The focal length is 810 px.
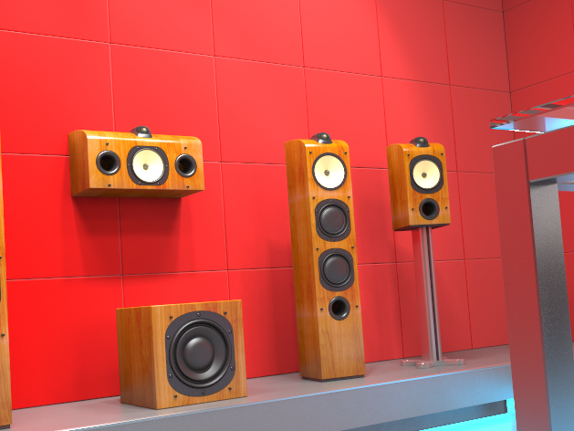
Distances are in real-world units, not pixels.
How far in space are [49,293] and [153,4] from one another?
4.49 feet

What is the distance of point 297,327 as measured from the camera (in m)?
3.52

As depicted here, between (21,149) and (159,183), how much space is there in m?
0.56

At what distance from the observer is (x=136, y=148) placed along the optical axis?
330 cm

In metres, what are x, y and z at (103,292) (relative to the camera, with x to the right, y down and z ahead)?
(-0.76, 0.32, 3.38)

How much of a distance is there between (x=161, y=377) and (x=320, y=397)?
1.91ft

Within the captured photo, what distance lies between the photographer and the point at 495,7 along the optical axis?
489 cm

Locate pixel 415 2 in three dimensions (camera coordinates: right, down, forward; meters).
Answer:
(0.72, -1.19, 4.54)

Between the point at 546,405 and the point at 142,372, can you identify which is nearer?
the point at 546,405

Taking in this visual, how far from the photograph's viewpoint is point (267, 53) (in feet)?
13.0

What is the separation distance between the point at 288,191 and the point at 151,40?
91cm

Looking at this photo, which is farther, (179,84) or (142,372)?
(179,84)

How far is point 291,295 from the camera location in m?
3.87

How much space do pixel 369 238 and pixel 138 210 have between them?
49.3 inches

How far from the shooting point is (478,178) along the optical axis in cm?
464

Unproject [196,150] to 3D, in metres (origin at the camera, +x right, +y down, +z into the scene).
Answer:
(-0.38, -0.27, 3.44)

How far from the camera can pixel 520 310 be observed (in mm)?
439

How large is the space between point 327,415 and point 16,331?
49.3 inches

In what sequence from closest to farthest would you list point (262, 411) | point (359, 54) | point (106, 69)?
point (262, 411)
point (106, 69)
point (359, 54)

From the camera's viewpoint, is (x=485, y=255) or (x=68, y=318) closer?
(x=68, y=318)

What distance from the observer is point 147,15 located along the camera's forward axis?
3.65 metres

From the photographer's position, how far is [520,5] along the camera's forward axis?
4811mm

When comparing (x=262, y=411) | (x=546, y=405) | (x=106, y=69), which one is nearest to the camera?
(x=546, y=405)
